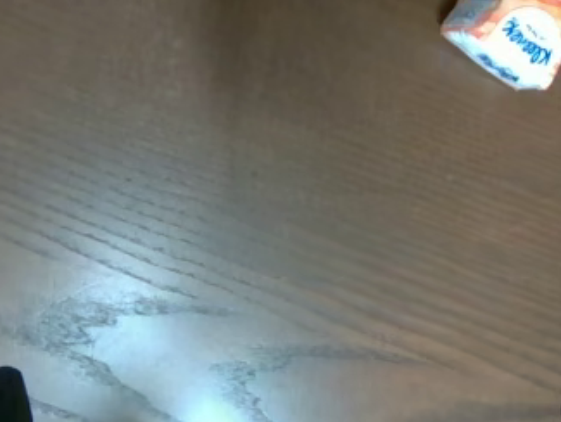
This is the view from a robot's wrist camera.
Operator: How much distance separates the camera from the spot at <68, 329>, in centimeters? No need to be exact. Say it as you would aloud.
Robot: twenty-eight centimetres
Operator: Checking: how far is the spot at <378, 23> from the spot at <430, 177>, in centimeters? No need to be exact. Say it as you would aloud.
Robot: eight centimetres
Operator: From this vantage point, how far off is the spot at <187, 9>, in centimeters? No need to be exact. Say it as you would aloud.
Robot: twenty-six centimetres
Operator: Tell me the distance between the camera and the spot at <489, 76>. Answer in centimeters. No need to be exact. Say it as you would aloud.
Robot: twenty-eight centimetres
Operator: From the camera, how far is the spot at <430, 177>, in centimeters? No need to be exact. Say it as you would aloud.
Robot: twenty-nine centimetres
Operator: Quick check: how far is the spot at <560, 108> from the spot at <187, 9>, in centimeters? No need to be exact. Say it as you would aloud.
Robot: twenty centimetres
